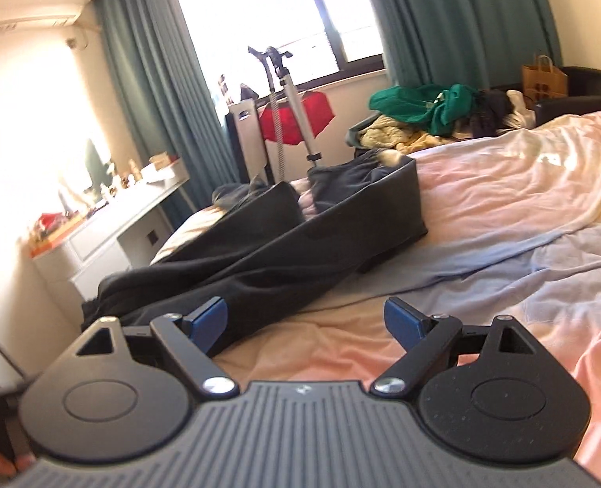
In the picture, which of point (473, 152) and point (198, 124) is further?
point (198, 124)

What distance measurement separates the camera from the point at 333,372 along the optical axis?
0.277 meters

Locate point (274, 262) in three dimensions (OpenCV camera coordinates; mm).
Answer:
(-33, 23, 375)

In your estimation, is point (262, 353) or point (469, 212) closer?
point (262, 353)

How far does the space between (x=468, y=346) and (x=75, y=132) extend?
207.7 centimetres

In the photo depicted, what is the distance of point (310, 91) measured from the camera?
135.5 centimetres

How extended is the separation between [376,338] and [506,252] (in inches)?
8.33

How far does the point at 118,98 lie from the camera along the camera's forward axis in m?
1.704

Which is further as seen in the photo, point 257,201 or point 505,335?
point 257,201

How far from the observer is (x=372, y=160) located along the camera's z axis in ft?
2.245

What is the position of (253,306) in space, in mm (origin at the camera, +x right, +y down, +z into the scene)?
(-55, 74, 341)

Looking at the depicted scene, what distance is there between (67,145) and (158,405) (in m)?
1.955

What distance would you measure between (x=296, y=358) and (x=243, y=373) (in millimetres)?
65

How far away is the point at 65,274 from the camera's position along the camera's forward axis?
990 mm

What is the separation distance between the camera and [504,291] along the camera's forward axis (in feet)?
0.877

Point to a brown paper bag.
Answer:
(544, 81)

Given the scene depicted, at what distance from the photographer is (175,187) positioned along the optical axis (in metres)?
1.761

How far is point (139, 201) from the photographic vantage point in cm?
145.1
